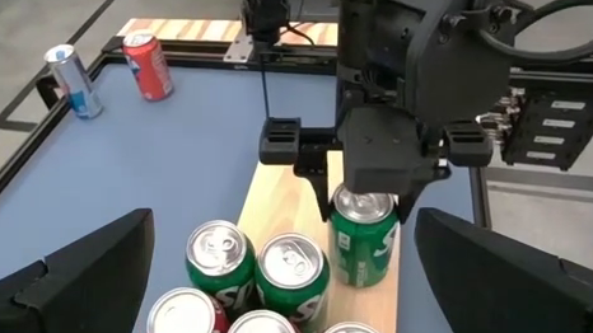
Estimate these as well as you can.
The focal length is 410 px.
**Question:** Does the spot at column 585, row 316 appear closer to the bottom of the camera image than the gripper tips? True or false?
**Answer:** True.

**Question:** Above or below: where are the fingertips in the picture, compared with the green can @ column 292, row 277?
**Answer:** Above.

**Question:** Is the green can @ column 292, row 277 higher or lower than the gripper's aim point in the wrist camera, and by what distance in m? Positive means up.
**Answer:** -0.153

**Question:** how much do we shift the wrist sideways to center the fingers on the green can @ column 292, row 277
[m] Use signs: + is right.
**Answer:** 0.026

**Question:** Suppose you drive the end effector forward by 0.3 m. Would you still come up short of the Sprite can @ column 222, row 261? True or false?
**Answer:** False.

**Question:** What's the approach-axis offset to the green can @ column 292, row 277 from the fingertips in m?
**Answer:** 0.186

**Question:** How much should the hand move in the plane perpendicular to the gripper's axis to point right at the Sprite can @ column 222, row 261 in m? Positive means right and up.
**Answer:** -0.032, -0.148

